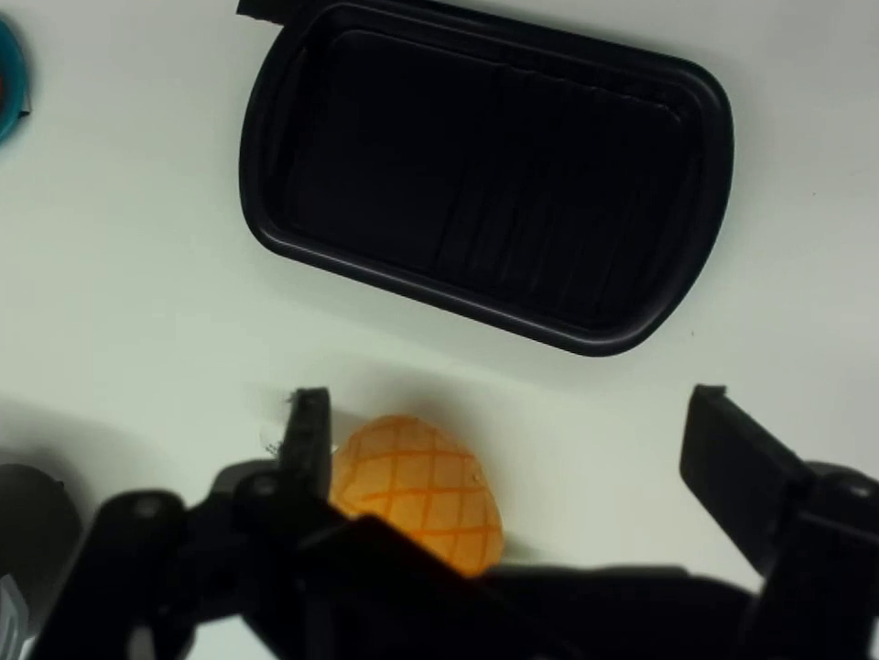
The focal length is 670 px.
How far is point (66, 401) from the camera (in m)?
0.45
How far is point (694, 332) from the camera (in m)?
0.36
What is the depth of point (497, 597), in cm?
8.3
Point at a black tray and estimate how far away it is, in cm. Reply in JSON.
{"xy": [487, 154], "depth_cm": 37.6}
